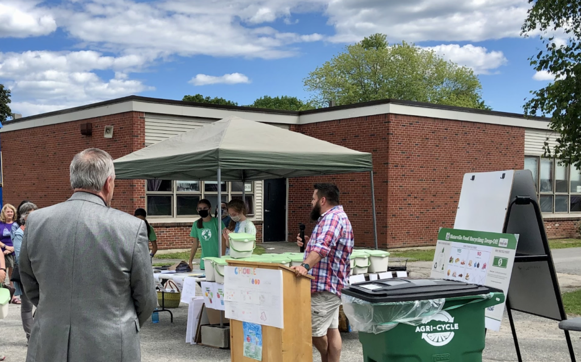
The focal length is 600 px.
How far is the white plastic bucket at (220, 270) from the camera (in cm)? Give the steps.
Opposite edges: (219, 257), (222, 283)
True span ≈ 29.6 cm
Apparent span = √((222 − 219)² + (283 − 257)²) = 26 px
Distance = focal length × true span ÷ apparent span = 600 × 29.6 ÷ 26 = 683.1 cm
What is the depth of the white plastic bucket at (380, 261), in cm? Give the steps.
Opposite edges: (378, 249), (378, 272)
True span ≈ 29.6 cm
Apparent span = 272 − 249 = 23 px
Distance = focal length × true span ÷ apparent span = 600 × 29.6 ÷ 23 = 772.2 cm
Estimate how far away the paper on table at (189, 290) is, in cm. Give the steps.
Opposite edges: (190, 276), (187, 303)
True span ≈ 34.5 cm
Apparent span = √((190 − 187)² + (303 − 276)²) = 27 px
Distance = focal length × true span ÷ apparent span = 600 × 34.5 ÷ 27 = 766.7 cm
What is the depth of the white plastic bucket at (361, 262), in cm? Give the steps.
Opposite edges: (359, 250), (359, 274)
True span ≈ 30.0 cm
Apparent span = 274 − 250 = 24 px
Distance = focal length × true span ÷ apparent span = 600 × 30.0 ÷ 24 = 750.0 cm
